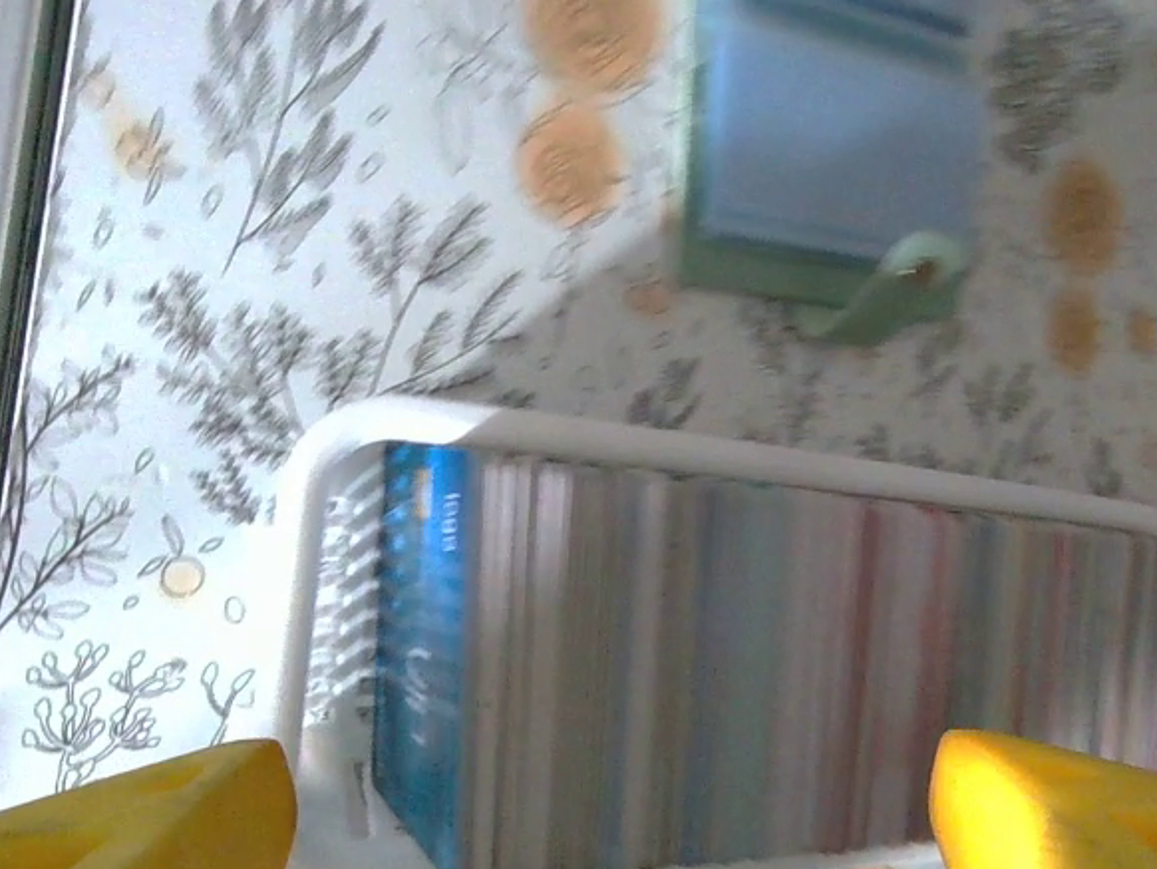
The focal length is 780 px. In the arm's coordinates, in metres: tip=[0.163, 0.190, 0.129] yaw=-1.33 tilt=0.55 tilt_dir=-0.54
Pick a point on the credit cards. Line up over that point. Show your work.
Credit cards: at (424, 657)
Spot straight below the gripper: (482, 647)
Offset right in the image ≈ -0.007 m
Offset up in the image ≈ -0.005 m
Image right, in the arm's axes = (cos(yaw), sin(yaw)) = (cos(-1.33), sin(-1.33)) = (0.238, -0.971)
Image up, in the arm's axes = (-sin(yaw), cos(yaw)) = (0.971, 0.238)
Move = offset right × image right + offset up × image up = -0.007 × (0.238, -0.971) + (-0.005) × (0.971, 0.238) = (-0.007, 0.006) m
Target = tip + move = (0.163, 0.190) + (-0.007, 0.006) = (0.156, 0.196) m
Length of the move = √((-0.007)² + 0.006²) = 0.009 m
Lined up before the move (within 0.02 m)? 0.009 < 0.02, so yes
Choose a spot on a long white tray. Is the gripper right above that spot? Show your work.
Long white tray: at (760, 486)
Spot straight below the gripper: (482, 647)
Offset right in the image ≈ 0.064 m
Offset up in the image ≈ 0.029 m
Image right, in the arm's axes = (cos(yaw), sin(yaw)) = (cos(-1.33), sin(-1.33)) = (0.238, -0.971)
Image up, in the arm's axes = (-sin(yaw), cos(yaw)) = (0.971, 0.238)
Move = offset right × image right + offset up × image up = 0.064 × (0.238, -0.971) + 0.029 × (0.971, 0.238) = (0.043, -0.055) m
Target = tip + move = (0.163, 0.190) + (0.043, -0.055) = (0.206, 0.135) m
Length of the move = √(0.043² + (-0.055)²) = 0.070 m
Lined up (within 0.02 m)? 0.070 ≥ 0.02, so no
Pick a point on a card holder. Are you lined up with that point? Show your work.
Card holder: at (835, 160)
Spot straight below the gripper: (482, 647)
Offset right in the image ≈ 0.118 m
Offset up in the image ≈ 0.119 m
Image right, in the arm's axes = (cos(yaw), sin(yaw)) = (cos(-1.33), sin(-1.33)) = (0.238, -0.971)
Image up, in the arm's axes = (-sin(yaw), cos(yaw)) = (0.971, 0.238)
Move = offset right × image right + offset up × image up = 0.118 × (0.238, -0.971) + 0.119 × (0.971, 0.238) = (0.144, -0.086) m
Target = tip + move = (0.163, 0.190) + (0.144, -0.086) = (0.307, 0.104) m
Length of the move = √(0.144² + (-0.086)²) = 0.168 m
Lined up (within 0.02 m)? 0.168 ≥ 0.02, so no
